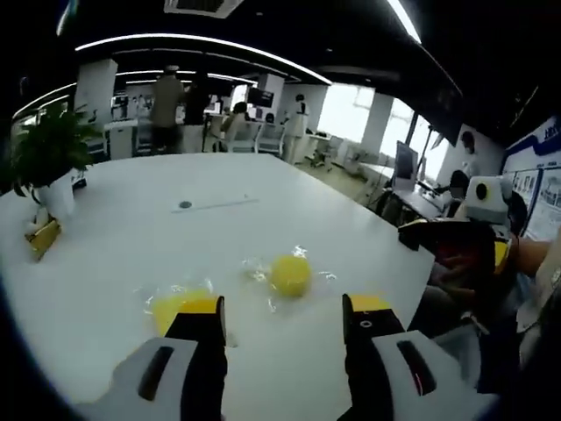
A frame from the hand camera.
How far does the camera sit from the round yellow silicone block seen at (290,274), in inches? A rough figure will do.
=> 13 inches
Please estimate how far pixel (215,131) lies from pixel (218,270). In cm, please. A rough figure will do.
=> 611 centimeters
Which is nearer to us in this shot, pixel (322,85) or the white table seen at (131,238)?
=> The white table seen at (131,238)
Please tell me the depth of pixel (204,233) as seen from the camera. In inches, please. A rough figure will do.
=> 16 inches
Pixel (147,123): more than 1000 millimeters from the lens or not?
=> Yes
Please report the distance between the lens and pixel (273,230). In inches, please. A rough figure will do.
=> 19 inches
